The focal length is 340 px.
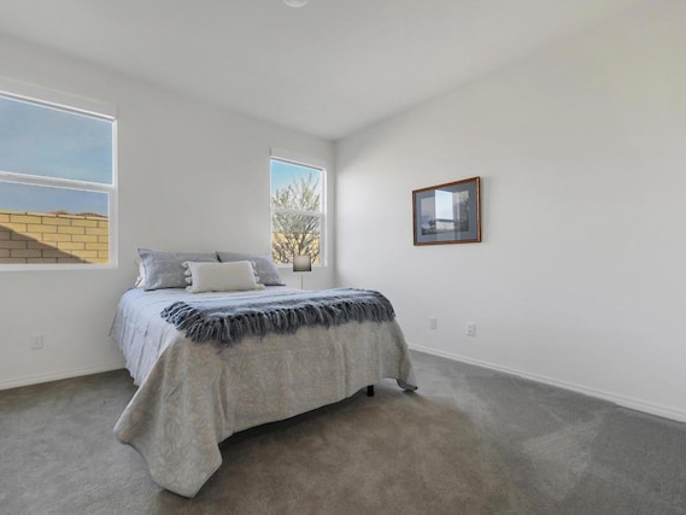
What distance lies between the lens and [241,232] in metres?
3.68

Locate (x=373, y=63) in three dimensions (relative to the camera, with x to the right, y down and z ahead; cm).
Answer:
(25, -161, 279)

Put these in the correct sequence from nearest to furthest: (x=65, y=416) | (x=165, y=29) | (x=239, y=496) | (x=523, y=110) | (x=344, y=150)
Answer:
(x=239, y=496)
(x=65, y=416)
(x=165, y=29)
(x=523, y=110)
(x=344, y=150)

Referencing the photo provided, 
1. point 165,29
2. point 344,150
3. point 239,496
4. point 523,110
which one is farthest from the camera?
point 344,150

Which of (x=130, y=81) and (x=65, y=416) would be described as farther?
(x=130, y=81)

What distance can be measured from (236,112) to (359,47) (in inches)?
65.3

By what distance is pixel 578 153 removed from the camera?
2474mm

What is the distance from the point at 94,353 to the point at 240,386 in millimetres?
1969

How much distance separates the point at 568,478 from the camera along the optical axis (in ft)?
4.85

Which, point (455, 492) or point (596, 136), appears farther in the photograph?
point (596, 136)

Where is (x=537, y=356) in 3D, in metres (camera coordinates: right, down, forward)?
(1.52, 0.78, 2.68)

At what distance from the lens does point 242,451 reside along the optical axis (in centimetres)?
164

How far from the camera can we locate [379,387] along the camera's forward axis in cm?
252

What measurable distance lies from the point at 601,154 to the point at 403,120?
191 cm

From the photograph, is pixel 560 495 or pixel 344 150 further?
pixel 344 150

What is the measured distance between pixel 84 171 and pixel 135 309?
146 centimetres

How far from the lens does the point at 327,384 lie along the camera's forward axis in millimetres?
1942

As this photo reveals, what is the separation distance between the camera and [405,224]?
3.69 meters

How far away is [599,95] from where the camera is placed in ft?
7.78

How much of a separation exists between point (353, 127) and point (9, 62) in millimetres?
3110

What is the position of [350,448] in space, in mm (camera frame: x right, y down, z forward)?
(35, 955, 1685)

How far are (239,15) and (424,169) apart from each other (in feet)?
6.92

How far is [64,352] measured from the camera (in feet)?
8.64
